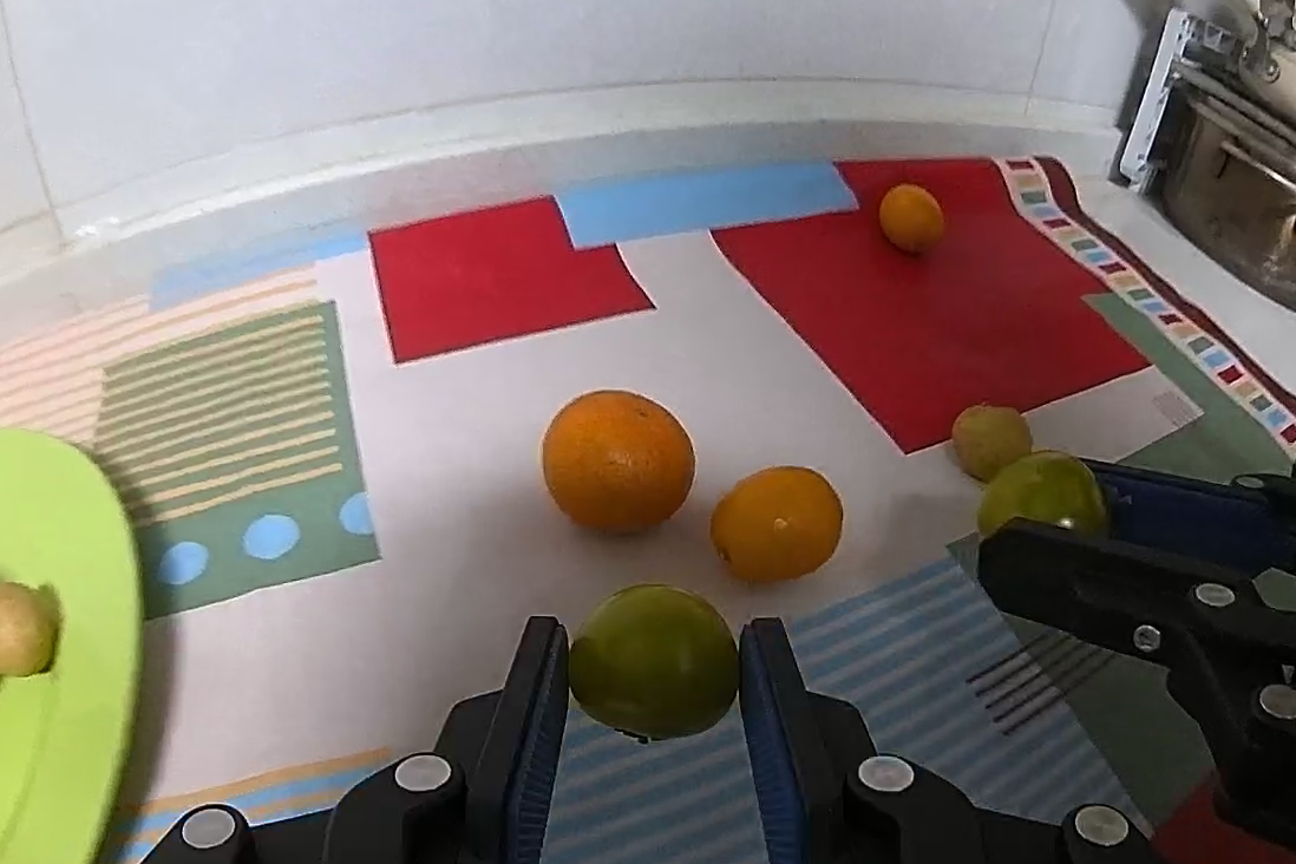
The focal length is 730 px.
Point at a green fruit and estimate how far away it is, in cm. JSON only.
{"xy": [650, 661], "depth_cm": 11.3}
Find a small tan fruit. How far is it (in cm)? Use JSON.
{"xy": [992, 437], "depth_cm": 21.9}
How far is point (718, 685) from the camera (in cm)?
11.8
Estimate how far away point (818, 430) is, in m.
0.244
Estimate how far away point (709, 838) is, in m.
0.146
